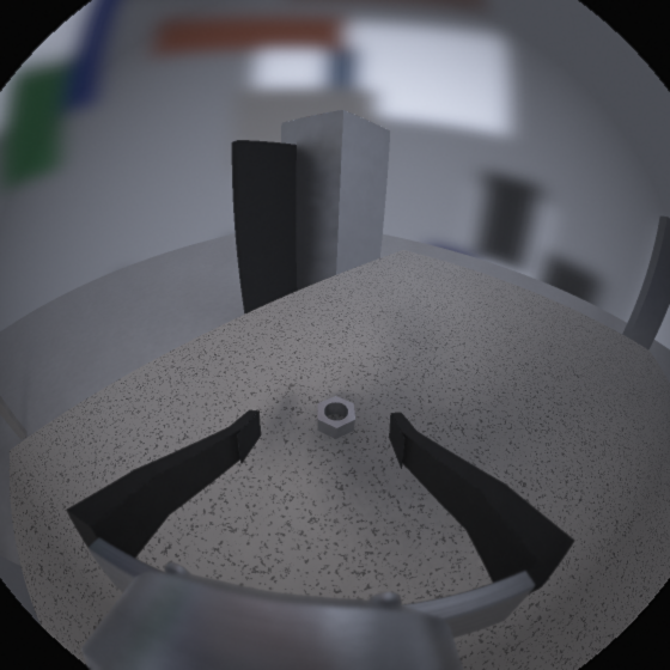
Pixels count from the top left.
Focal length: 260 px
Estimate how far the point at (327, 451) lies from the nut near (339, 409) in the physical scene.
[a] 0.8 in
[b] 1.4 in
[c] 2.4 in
[b]

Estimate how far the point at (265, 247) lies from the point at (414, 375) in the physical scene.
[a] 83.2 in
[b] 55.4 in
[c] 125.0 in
[b]

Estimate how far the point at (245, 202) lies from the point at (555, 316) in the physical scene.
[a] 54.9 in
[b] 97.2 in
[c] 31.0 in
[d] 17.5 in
[a]

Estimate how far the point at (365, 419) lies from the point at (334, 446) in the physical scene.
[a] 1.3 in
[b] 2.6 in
[a]

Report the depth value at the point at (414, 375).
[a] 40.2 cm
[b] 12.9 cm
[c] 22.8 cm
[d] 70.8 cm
[c]

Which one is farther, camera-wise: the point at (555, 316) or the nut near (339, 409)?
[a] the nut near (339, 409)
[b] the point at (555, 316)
[b]

